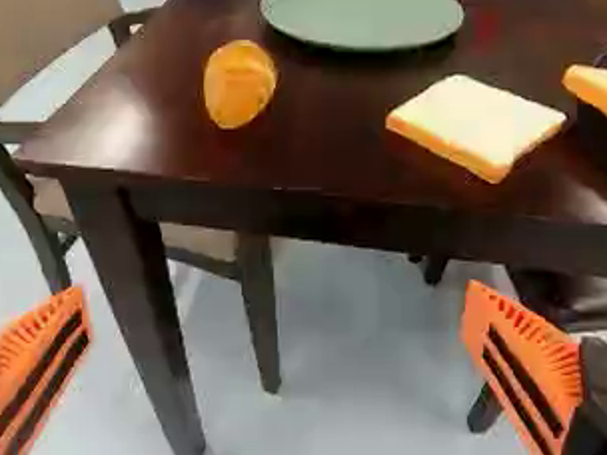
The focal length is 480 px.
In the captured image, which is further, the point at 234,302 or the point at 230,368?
the point at 234,302

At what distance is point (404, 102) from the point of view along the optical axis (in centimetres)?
45.7

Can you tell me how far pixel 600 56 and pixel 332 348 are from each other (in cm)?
76.0

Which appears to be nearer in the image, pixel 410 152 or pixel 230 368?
pixel 410 152

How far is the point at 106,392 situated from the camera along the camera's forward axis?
39.19 inches

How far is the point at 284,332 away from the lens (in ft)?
3.633

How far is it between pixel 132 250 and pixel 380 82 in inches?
11.78

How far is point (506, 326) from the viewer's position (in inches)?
6.16

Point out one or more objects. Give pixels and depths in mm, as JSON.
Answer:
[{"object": "empty green plate", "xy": [362, 14], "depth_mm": 605}, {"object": "bread slice", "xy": [478, 126], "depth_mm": 400}, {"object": "tabletop", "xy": [216, 168], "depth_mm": 376}, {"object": "croissant", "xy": [242, 82], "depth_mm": 413}]

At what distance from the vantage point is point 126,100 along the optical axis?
1.458 feet

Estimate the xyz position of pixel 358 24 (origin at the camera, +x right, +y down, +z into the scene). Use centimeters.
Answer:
(6.7, -25.1, 58.1)

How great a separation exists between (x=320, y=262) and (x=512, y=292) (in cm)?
46.2

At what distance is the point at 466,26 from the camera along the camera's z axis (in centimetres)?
59.4

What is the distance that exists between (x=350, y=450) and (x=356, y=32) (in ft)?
2.476

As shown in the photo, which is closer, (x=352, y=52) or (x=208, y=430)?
(x=352, y=52)

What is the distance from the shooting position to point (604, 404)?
119 millimetres

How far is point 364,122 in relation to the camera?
429 millimetres

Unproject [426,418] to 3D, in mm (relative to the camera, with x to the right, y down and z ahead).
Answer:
(242, 379, 982)
